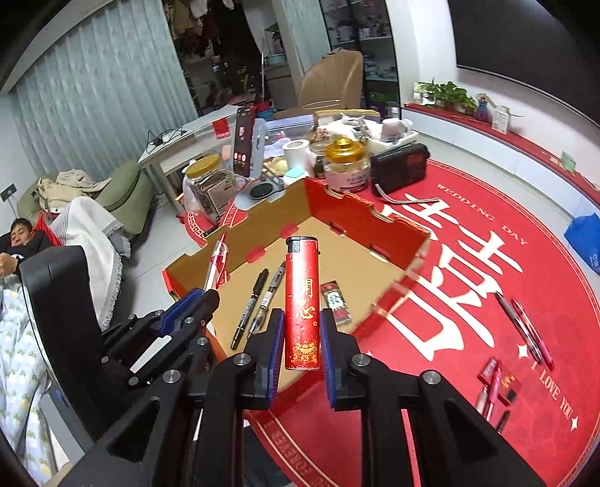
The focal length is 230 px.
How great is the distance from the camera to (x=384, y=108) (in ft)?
5.956

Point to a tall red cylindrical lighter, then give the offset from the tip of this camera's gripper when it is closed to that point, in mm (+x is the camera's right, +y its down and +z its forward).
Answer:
(303, 299), offset (-1, -13, -6)

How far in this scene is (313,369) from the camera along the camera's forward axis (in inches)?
4.37

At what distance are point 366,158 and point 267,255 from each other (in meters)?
0.292

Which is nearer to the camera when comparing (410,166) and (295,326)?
(295,326)

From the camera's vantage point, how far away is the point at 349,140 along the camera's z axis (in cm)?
43.9

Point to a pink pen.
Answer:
(532, 329)

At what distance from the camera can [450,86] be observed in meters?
1.203

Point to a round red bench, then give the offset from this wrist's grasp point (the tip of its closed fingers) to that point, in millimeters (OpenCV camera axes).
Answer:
(487, 270), offset (300, -13, 158)

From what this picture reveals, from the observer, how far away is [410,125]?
1.453 feet

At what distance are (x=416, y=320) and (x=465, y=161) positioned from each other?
63.69 inches

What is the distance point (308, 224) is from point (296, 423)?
33.8 cm

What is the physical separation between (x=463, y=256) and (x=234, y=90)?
423.4cm

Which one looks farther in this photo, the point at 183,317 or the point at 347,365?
the point at 183,317

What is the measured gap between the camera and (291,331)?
117 mm

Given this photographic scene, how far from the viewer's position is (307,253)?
134 mm

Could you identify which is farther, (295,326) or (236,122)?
(236,122)

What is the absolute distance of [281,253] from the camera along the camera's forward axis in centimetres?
40.2

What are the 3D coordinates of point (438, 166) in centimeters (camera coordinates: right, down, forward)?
(36.9, -24.3, 51.8)

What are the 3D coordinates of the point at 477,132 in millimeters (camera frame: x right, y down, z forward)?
(1238, -879, 1109)
